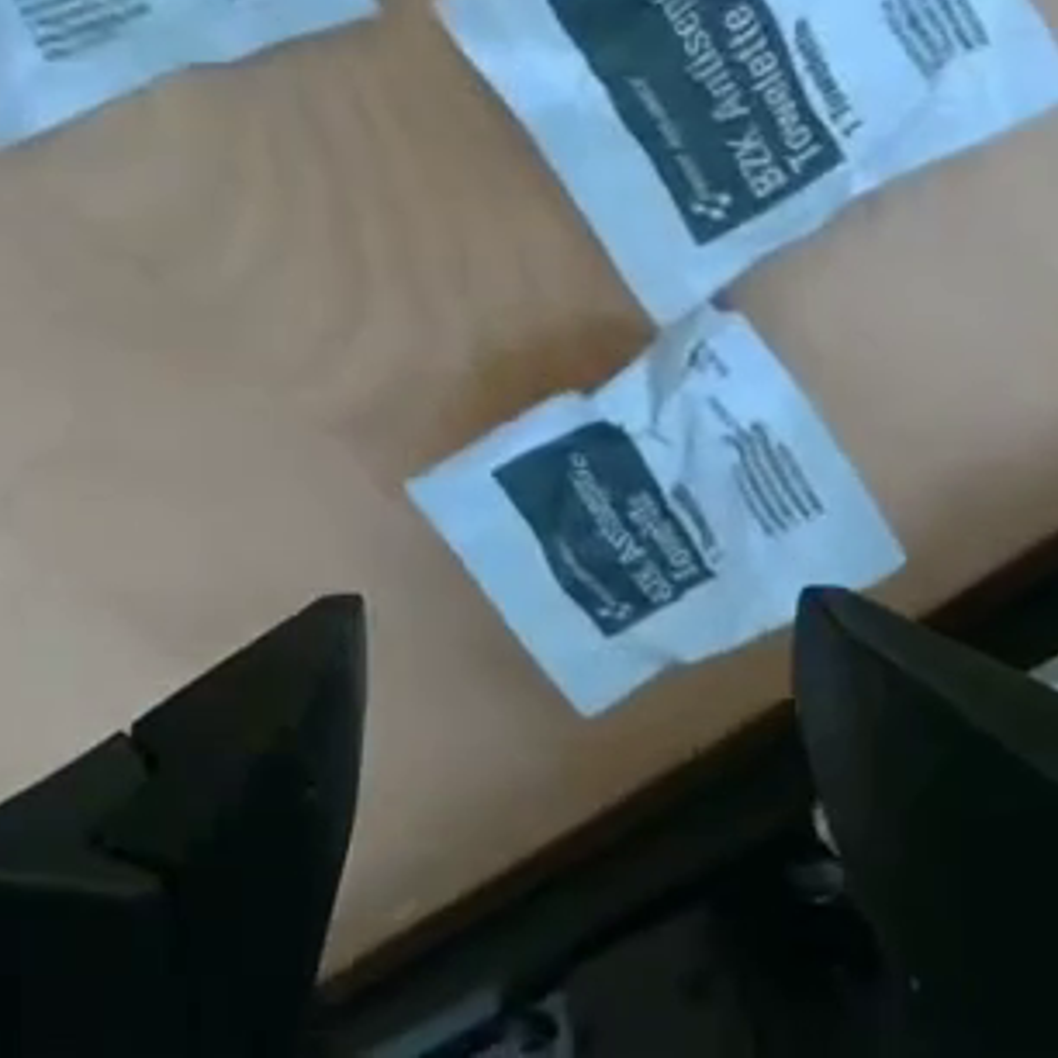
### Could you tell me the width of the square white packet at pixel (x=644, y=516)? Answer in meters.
0.053

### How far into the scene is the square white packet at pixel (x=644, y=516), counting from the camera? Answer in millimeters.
157

